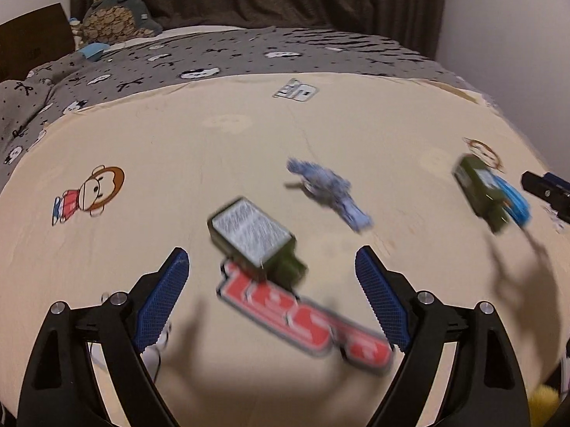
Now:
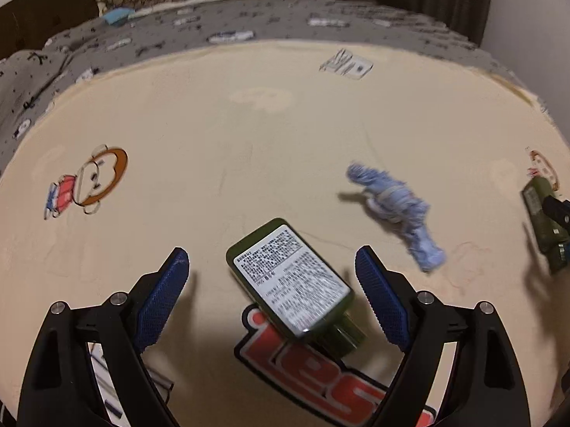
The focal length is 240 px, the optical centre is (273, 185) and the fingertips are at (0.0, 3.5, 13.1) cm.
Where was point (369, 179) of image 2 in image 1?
[302, 169]
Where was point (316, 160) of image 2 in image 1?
[269, 164]
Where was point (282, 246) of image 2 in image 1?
[244, 212]
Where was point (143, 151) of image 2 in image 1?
[135, 168]
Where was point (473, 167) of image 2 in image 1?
[403, 156]
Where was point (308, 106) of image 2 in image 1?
[263, 126]
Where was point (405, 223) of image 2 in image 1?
[333, 196]
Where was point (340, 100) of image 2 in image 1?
[288, 119]
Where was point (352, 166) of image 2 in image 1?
[290, 160]
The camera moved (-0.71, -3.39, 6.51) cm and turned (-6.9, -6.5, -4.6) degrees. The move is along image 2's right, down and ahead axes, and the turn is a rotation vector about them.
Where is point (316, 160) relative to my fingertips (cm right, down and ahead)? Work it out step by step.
Same point in image 1: (269, 164)
Lens distortion: small
Without the rotation = (269, 164) rotated by (6.9, 6.5, 4.6) degrees = (299, 135)
Disparity in y = 135 − 160 = -25 px
Pixels from centre = 135 − 185 = -50 px
Depth = (focal length × move down − pixels from centre × move ahead) ÷ disparity = (240 × (-3.39) − (-50) × 6.51) ÷ (-25) = (-813.6 − (-325.5)) ÷ (-25) = -488.1 ÷ (-25) = 19.5 cm
Right of the camera = (x − centre x) × depth ÷ focal length = (316 − 273) × 19.5 ÷ 240 = 3.5 cm
Down from the camera = (y − centre y) × depth ÷ focal length = (160 − 185) × 19.5 ÷ 240 = -2.0 cm
From the fingertips = (right, down, depth) − fingertips = (3.5, -2.0, 19.5) − (0.0, 3.5, 13.1) = (3.5, -5.5, 6.4) cm
Between the fingers? no
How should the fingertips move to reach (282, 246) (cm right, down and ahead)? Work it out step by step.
Same point in image 1: (244, 212)
Lens distortion: small
Without the rotation = (244, 212) rotated by (6.9, 6.5, 4.6) degrees = (271, 182)
Disparity in y = 182 − 246 = -64 px
Pixels from centre = 182 − 185 = -3 px
Depth = (focal length × move down − pixels from centre × move ahead) ÷ disparity = (240 × (-3.39) − (-3) × 6.51) ÷ (-64) = (-813.6 − (-19.53)) ÷ (-64) = -794.07 ÷ (-64) = 12.4 cm
Right of the camera = (x − centre x) × depth ÷ focal length = (282 − 273) × 12.4 ÷ 240 = 0.5 cm
Down from the camera = (y − centre y) × depth ÷ focal length = (246 − 185) × 12.4 ÷ 240 = 3.2 cm
From the fingertips = (right, down, depth) − fingertips = (0.5, 3.2, 12.4) − (0.0, 3.5, 13.1) = (0.5, -0.3, -0.7) cm
Between the fingers? yes
